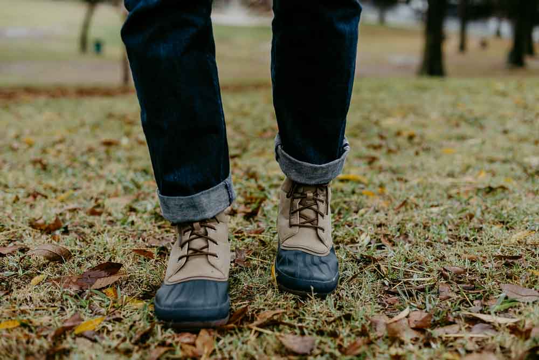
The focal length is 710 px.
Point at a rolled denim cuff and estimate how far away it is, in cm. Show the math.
Pixel: (198, 203)
Opposite edges: (163, 213), (235, 194)
Apparent size = sqrt((235 - 163)^2 + (213 - 194)^2) = 74 px
True size ≈ 11.2 cm
Depth = focal length * true size / apparent size = 710 * 11.2 / 74 = 107.5 cm
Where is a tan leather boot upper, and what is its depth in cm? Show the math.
Pixel: (305, 218)
Opposite edges: (299, 184), (311, 253)
Apparent size = sqrt((311 - 299)^2 + (253 - 184)^2) = 70 px
True size ≈ 11.4 cm
Depth = focal length * true size / apparent size = 710 * 11.4 / 70 = 115.6 cm
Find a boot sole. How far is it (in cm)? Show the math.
Pixel: (195, 324)
Opposite edges: (165, 325), (227, 321)
Apparent size = sqrt((227 - 165)^2 + (325 - 321)^2) = 62 px
True size ≈ 9.0 cm
Depth = focal length * true size / apparent size = 710 * 9.0 / 62 = 103.1 cm
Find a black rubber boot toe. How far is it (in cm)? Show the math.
Pixel: (193, 304)
Opposite edges: (154, 305), (229, 302)
Apparent size = sqrt((229 - 154)^2 + (305 - 302)^2) = 75 px
True size ≈ 10.9 cm
Depth = focal length * true size / apparent size = 710 * 10.9 / 75 = 103.2 cm
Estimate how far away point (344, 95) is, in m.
1.11
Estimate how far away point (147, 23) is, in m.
1.00
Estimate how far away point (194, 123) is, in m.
1.03
